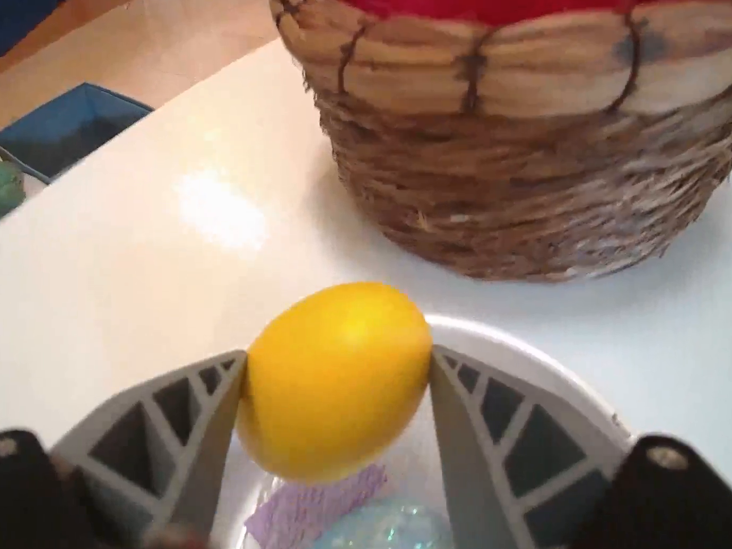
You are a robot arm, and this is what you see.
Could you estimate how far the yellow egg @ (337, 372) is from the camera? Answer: About 11.0 cm.
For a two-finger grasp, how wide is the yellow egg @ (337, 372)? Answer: Close to 4.1 cm.
